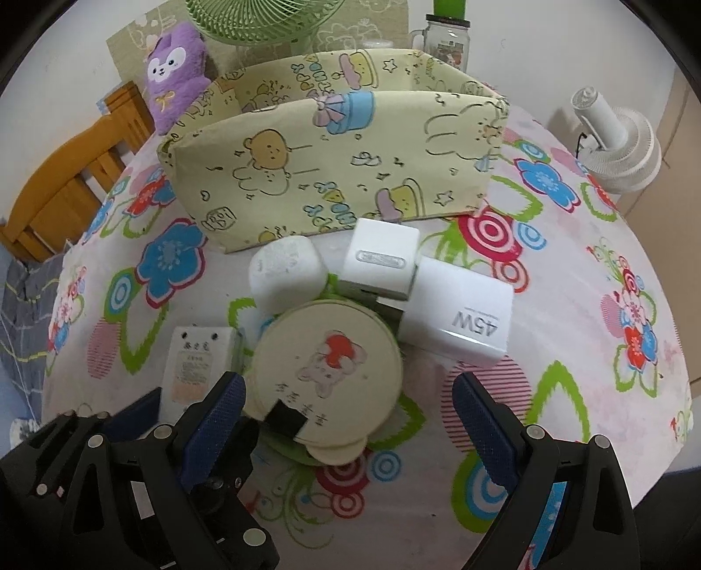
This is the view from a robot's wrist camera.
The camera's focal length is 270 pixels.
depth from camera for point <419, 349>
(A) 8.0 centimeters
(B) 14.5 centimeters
(B)
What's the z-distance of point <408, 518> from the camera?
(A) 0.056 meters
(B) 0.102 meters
(B)
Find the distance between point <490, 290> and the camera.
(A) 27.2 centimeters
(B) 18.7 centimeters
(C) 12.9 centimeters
(C)
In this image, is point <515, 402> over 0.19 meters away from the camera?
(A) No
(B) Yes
(A)
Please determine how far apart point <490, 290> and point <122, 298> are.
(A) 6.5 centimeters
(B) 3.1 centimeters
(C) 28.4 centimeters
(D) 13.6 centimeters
(C)
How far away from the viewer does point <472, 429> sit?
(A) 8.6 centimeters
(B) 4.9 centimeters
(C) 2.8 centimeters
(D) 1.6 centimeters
(A)
